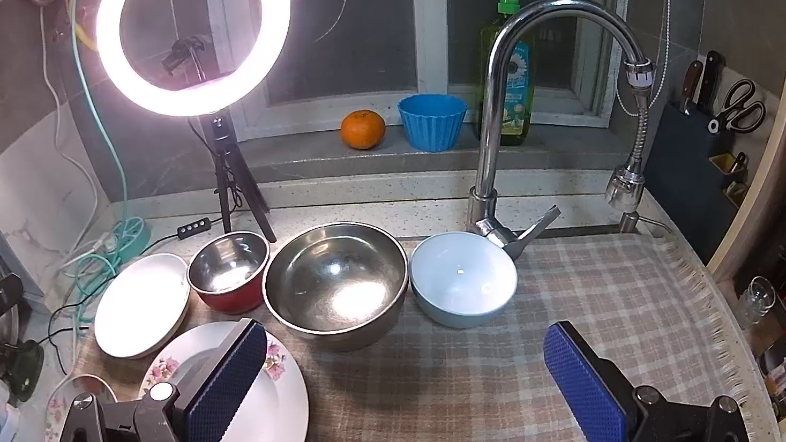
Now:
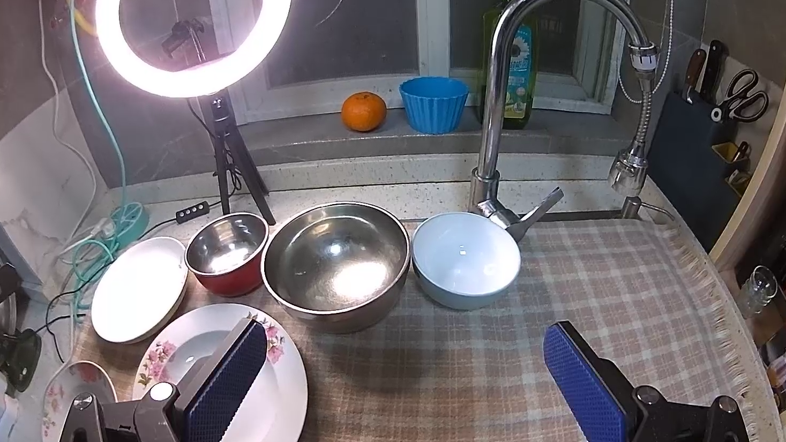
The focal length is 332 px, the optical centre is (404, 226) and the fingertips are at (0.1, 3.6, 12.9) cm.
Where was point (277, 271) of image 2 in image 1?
[278, 290]
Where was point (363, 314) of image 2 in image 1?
[362, 333]
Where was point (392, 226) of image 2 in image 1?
[390, 246]
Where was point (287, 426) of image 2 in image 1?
out of view
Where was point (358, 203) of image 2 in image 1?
[357, 223]
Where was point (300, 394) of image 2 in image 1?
[301, 410]
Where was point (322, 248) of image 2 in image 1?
[321, 268]
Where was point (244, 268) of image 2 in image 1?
[245, 286]
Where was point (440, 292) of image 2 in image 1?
[438, 312]
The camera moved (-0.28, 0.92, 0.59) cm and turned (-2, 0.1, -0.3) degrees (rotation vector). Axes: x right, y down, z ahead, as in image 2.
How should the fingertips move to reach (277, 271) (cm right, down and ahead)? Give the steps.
In image 1: (278, 290)
Lens distortion: small
Without the rotation = (278, 290) rotated by (2, -0.1, 0.3) degrees = (278, 277)
Parallax in y = 277 − 271 = 6 px, too small to triangulate
Depth ≈ 31.0 cm
Right of the camera ≈ -12.6 cm
Down from the camera ≈ 4.5 cm
Offset = (right, down, depth) − fingertips = (-12.6, 4.5, 31.0) − (0.1, 3.6, 12.9) = (-12.7, 0.9, 18.1) cm
If I closed now, would that point be between the fingertips? no
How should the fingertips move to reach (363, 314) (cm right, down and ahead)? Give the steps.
In image 1: (362, 333)
Lens distortion: small
Without the rotation = (362, 333) rotated by (2, -0.1, 0.3) degrees = (361, 320)
Parallax in y = 320 − 314 = 6 px, too small to triangulate
Depth ≈ 27.3 cm
Right of the camera ≈ -3.5 cm
Down from the camera ≈ 7.5 cm
Offset = (right, down, depth) − fingertips = (-3.5, 7.5, 27.3) − (0.1, 3.6, 12.9) = (-3.6, 3.9, 14.4) cm
If I closed now, would that point be between the fingertips? no
